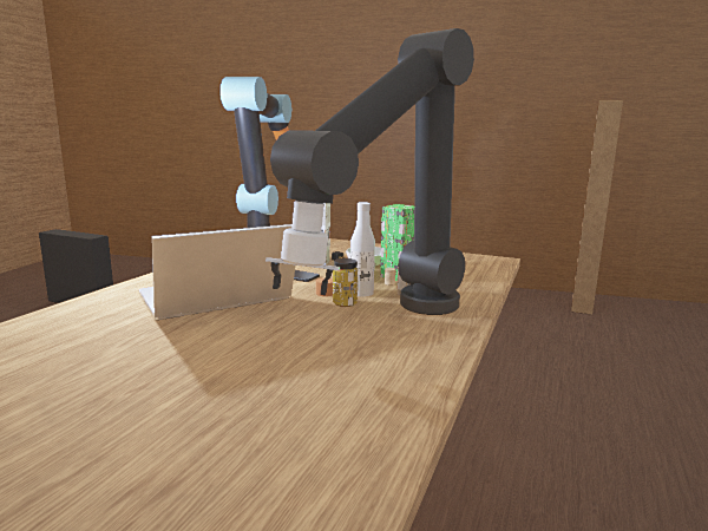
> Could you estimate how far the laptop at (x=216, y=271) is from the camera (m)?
1.1
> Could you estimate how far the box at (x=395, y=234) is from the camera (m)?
1.4
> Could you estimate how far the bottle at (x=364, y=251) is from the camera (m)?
1.2
